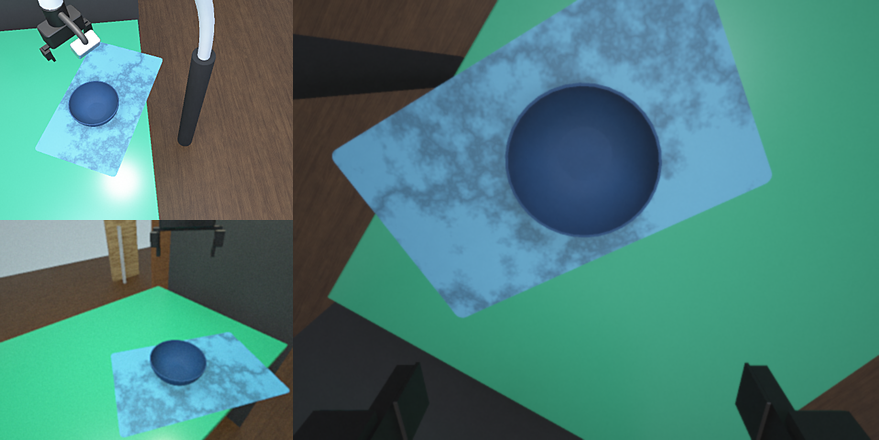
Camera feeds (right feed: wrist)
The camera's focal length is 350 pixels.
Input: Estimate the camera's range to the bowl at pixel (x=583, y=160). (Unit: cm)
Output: 43.5 centimeters.
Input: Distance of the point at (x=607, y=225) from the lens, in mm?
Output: 415 millimeters.
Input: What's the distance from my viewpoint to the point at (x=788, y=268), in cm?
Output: 49.1 centimeters.
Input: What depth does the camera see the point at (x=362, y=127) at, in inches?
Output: 48.3 inches.
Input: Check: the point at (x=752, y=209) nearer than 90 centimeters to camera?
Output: Yes.
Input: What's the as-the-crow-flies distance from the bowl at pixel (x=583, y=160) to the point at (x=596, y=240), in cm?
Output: 11.4 centimeters.
